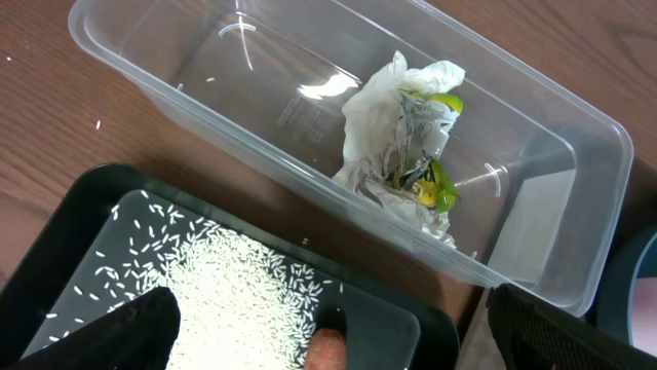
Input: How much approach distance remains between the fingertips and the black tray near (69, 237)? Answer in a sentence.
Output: Ignoring sideways offset, the black tray near (69, 237) is ahead of the fingertips along the approach axis by 4.2 inches.
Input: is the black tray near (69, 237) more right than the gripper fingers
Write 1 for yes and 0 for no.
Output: 0
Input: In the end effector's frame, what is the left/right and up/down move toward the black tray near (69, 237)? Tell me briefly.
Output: Shift 6.7 inches left and 2.1 inches down.
